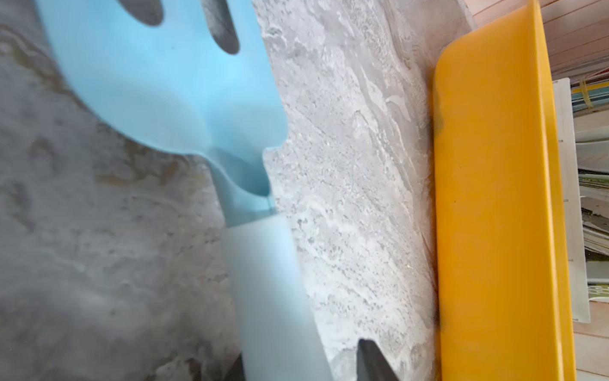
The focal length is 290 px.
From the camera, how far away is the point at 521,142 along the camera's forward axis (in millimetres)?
174

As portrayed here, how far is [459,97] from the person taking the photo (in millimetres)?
209

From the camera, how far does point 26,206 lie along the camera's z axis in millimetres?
62

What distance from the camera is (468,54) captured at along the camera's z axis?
0.678 feet

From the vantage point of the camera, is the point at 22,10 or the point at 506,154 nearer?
the point at 22,10

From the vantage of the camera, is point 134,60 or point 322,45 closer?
point 134,60

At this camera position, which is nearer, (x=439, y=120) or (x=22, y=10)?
(x=22, y=10)

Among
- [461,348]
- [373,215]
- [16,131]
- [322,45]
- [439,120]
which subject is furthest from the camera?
[439,120]

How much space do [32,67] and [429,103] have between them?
240 mm

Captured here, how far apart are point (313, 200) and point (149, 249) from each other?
0.07 m

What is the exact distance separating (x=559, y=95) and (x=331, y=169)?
1.465ft

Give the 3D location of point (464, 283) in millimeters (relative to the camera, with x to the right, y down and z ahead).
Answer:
(109, 59, 195)

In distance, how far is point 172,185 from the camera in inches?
3.31

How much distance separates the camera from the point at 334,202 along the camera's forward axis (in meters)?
0.14

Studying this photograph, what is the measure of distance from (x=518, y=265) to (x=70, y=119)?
216 mm

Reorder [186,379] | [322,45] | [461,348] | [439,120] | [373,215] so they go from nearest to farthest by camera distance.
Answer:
[186,379]
[322,45]
[373,215]
[461,348]
[439,120]

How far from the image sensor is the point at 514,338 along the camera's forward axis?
16.8cm

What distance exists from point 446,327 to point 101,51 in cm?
23.8

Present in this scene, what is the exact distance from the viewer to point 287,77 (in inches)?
4.72

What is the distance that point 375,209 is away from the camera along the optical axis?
16.4 centimetres

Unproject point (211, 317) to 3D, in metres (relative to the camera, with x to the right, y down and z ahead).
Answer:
(-0.029, 0.037, 0.090)

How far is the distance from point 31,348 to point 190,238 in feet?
0.13

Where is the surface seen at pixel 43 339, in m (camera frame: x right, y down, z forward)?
(-0.056, 0.030, 0.063)
